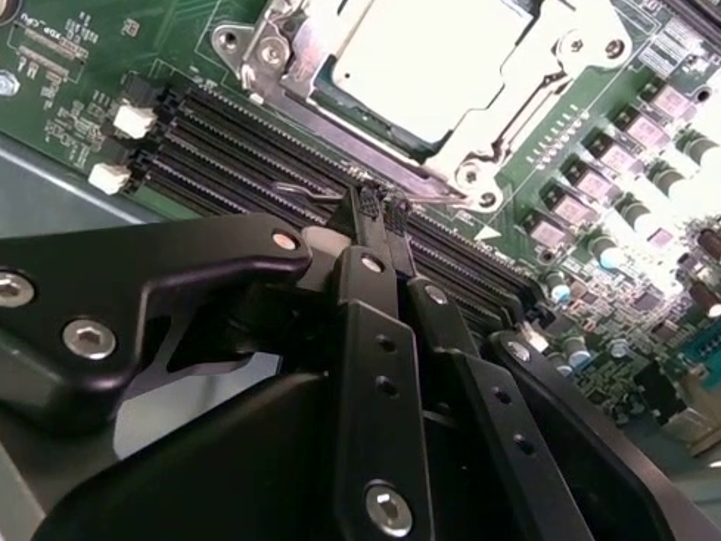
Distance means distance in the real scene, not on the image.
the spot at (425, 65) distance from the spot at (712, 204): 10.8 cm
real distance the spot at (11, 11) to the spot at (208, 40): 5.5 cm
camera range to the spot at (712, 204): 19.5 cm
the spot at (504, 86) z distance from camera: 16.6 cm
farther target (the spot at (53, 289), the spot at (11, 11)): the spot at (11, 11)
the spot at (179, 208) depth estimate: 18.9 cm
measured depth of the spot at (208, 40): 16.2 cm
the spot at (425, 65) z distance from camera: 16.1 cm
